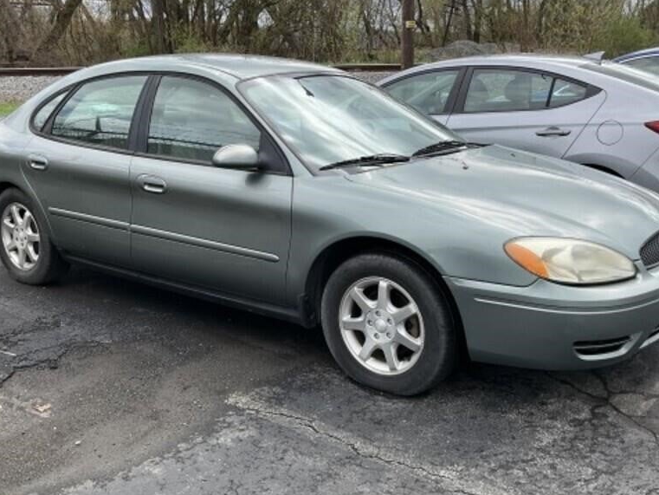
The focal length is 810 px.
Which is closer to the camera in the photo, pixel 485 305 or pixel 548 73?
pixel 485 305

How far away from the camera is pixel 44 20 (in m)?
31.1

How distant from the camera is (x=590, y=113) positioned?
6076 mm

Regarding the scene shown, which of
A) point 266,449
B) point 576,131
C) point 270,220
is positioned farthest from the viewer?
point 576,131

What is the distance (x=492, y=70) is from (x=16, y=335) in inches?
166

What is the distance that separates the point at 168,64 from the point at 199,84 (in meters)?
0.34

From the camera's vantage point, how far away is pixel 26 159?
16.8ft

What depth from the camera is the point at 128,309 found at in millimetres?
5020

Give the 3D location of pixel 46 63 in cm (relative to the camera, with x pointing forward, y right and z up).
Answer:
(2990, -1053, 683)

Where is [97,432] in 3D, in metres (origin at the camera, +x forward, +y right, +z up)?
(3.51, -1.01, -0.80)

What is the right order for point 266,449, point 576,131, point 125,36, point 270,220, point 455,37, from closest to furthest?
point 266,449 < point 270,220 < point 576,131 < point 125,36 < point 455,37

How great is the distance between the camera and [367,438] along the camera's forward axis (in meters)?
3.43

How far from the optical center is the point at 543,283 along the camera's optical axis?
3360 millimetres

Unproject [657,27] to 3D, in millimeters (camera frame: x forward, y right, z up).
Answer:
(30425, 12405, 8315)

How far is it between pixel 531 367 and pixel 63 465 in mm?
1990

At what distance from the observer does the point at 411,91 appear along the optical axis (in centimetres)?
710

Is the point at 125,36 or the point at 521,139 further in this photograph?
the point at 125,36

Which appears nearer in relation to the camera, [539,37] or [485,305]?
[485,305]

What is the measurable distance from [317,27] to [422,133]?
26.8 metres

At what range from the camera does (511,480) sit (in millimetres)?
3112

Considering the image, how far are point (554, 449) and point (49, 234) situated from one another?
3354 millimetres

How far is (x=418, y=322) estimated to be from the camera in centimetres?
367

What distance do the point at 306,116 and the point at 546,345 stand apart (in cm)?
177
